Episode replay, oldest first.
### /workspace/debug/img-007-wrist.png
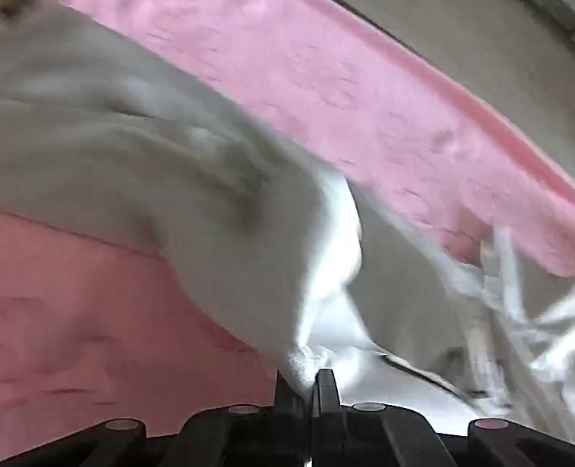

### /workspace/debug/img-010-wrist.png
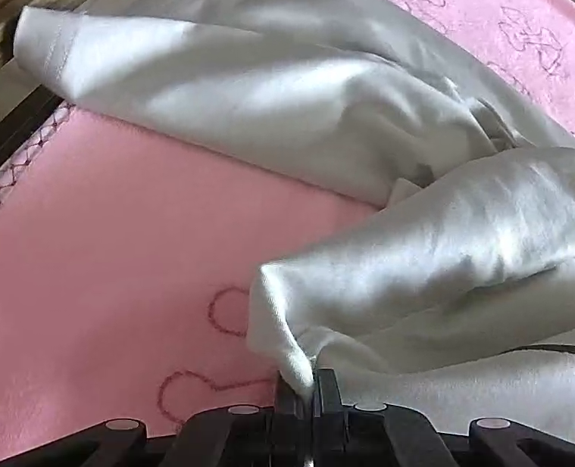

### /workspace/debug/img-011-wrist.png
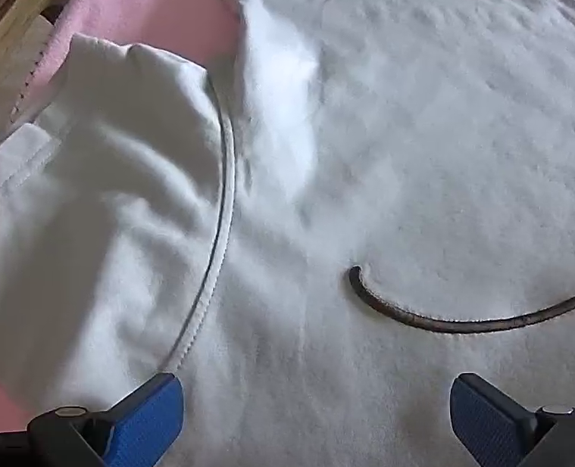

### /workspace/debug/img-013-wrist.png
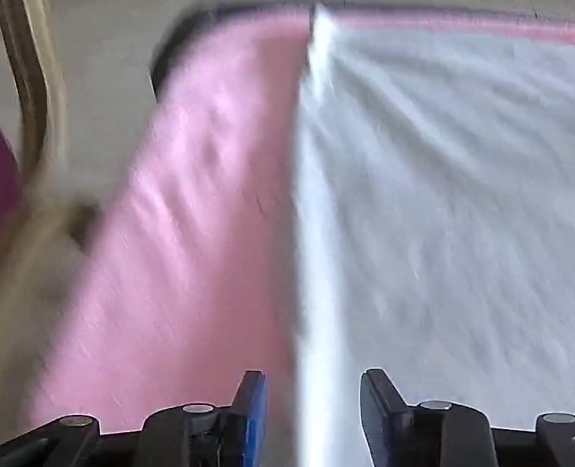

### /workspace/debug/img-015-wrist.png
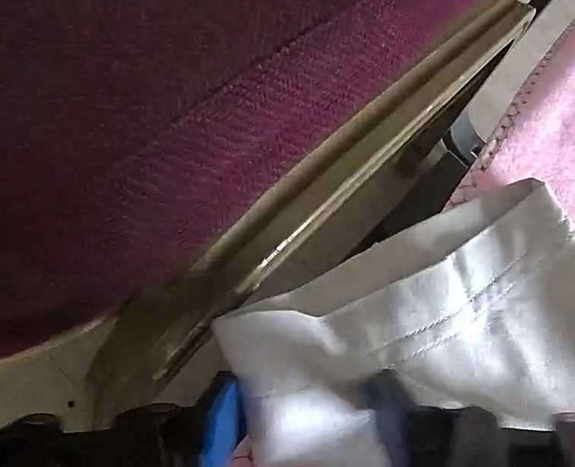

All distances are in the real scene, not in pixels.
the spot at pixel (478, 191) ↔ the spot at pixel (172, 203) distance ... 13.0 cm
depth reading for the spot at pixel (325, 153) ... 18.2 cm
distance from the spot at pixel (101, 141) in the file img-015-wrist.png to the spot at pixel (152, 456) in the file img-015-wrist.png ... 7.7 cm
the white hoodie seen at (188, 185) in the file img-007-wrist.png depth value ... 27.8 cm
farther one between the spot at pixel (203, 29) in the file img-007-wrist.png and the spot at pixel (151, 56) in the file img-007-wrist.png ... the spot at pixel (203, 29) in the file img-007-wrist.png
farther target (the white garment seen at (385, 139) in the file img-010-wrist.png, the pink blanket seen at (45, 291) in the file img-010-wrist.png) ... the white garment
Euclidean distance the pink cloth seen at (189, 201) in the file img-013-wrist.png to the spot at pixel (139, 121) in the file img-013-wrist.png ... 75.4 cm
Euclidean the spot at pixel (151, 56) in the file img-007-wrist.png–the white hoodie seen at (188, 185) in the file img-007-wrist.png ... 10.8 cm
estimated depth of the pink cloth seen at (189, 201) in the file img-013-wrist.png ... 30.7 cm
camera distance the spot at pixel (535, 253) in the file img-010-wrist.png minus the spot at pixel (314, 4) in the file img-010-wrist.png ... -5.9 cm
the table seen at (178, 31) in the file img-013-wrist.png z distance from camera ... 46.1 cm
